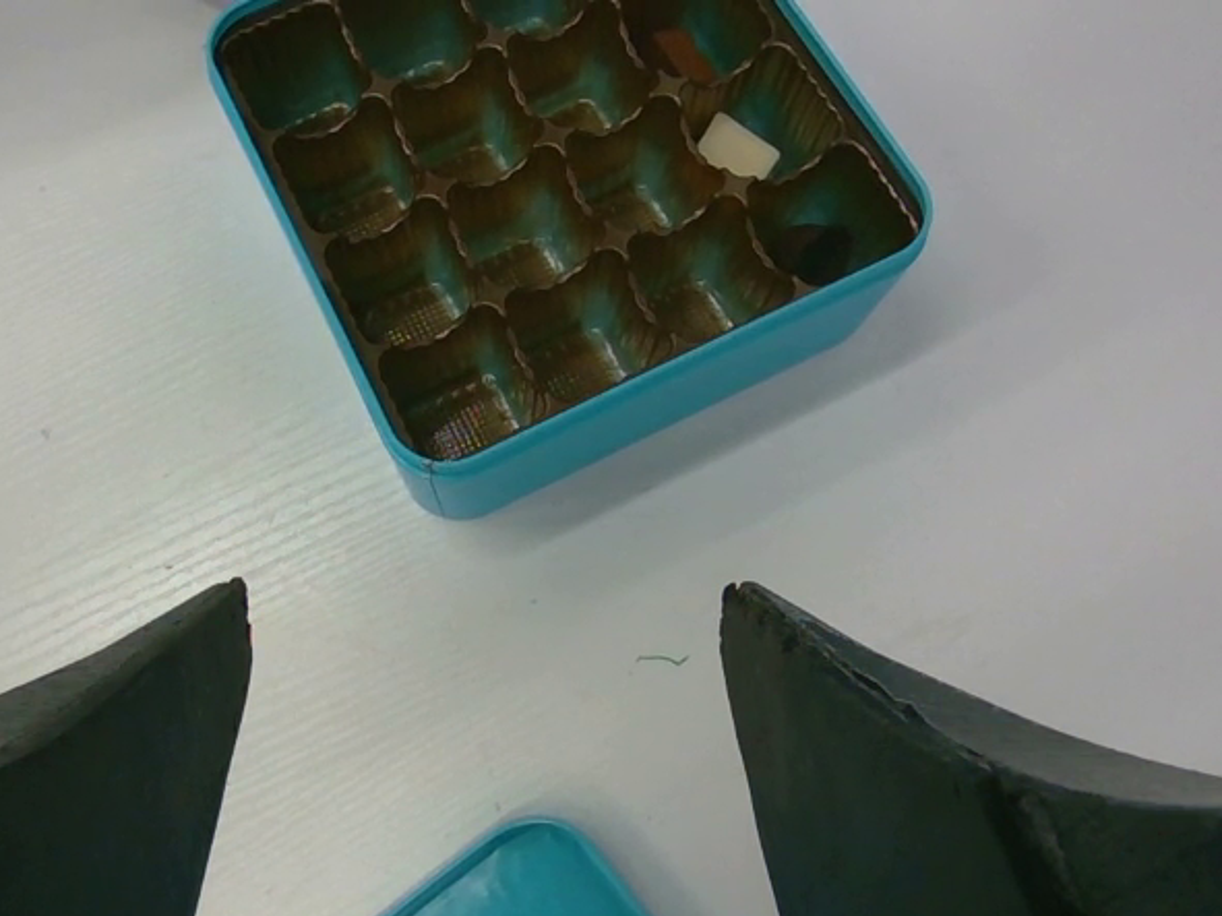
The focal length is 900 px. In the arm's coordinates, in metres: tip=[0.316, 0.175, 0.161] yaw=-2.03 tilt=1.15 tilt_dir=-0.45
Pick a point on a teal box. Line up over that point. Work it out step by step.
Teal box: at (577, 269)
Going straight down, the gripper lands at: (493, 671)
Offset right in the picture ~ 0.027 m
Offset up in the picture ~ 0.124 m
Picture right, in the arm's axes = (cos(yaw), sin(yaw)) = (cos(-2.03), sin(-2.03)) = (-0.443, -0.896)
Picture up, in the arm's axes = (-sin(yaw), cos(yaw)) = (0.896, -0.443)
Move = offset right * picture right + offset up * picture up = 0.027 * (-0.443, -0.896) + 0.124 * (0.896, -0.443) = (0.099, -0.079) m
Target = tip + move = (0.316, 0.175) + (0.099, -0.079) = (0.415, 0.096) m
Distance to move = sqrt(0.099**2 + (-0.079)**2) = 0.127 m
Lined up to begin with (within 0.02 m)? 0.127 >= 0.02, so no
